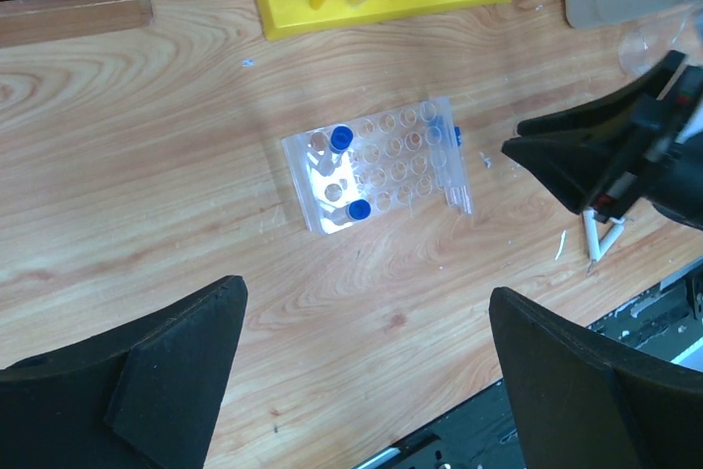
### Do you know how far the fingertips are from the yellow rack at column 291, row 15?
9.5 in

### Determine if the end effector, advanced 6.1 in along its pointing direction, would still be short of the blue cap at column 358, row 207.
no

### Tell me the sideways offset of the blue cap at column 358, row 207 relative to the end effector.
0.3 in to the left

